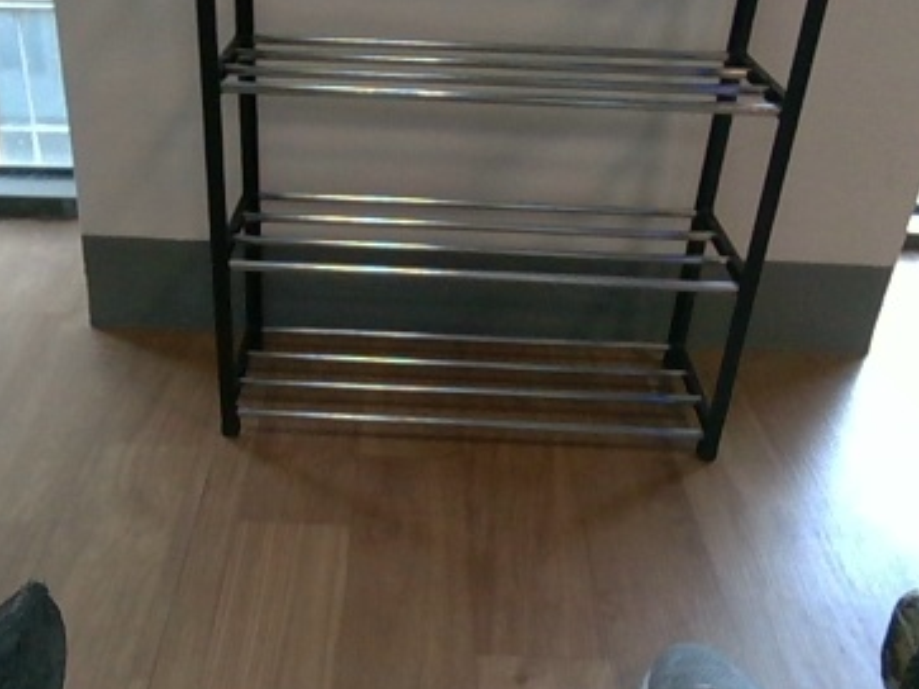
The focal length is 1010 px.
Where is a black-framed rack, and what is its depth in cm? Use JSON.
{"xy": [337, 373], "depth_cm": 113.5}
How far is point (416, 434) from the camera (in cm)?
102.2
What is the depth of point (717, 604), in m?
0.826
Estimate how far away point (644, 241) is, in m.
1.199
